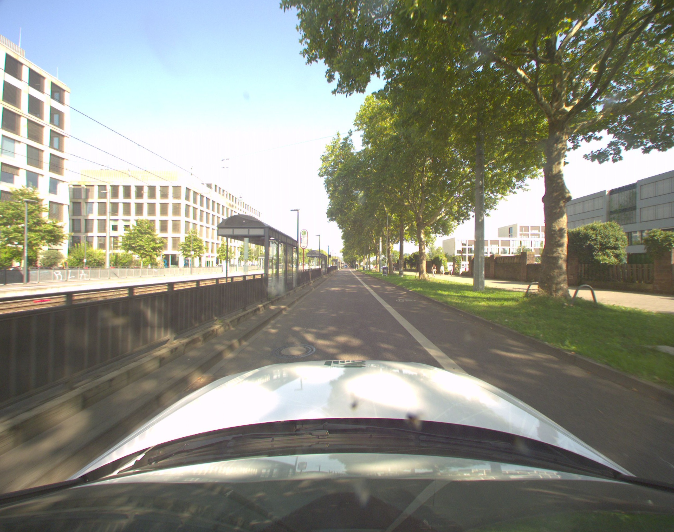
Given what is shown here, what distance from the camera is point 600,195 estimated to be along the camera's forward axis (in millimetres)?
49328

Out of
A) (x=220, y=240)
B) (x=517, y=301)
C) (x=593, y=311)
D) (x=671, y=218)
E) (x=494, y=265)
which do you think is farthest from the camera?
(x=220, y=240)

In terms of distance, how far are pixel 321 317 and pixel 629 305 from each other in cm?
1089

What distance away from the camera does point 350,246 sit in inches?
2640

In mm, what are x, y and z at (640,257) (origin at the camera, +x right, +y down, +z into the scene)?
(18798, -459, 15894)

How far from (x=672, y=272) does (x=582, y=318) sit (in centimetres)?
1108

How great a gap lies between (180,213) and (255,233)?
187 feet

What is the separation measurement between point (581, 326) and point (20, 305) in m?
18.0

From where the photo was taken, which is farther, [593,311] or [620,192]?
[620,192]

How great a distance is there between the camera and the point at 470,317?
6965 millimetres

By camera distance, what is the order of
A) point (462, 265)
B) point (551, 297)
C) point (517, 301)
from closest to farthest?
point (551, 297)
point (517, 301)
point (462, 265)

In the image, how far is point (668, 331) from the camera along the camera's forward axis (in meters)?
5.06

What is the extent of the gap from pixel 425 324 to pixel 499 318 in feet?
6.13

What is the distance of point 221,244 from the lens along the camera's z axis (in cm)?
6115

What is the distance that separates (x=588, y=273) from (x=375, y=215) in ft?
80.8

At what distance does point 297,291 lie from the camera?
13.5 meters

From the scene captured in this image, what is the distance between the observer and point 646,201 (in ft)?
137

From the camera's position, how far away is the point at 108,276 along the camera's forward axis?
18.9 metres

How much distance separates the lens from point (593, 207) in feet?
166

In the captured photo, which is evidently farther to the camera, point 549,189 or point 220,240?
point 220,240

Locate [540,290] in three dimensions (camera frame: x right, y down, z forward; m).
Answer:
(6.60, 0.84, 8.39)

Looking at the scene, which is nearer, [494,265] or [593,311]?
[593,311]

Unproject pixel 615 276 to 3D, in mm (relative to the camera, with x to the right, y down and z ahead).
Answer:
(15664, 662, 14414)
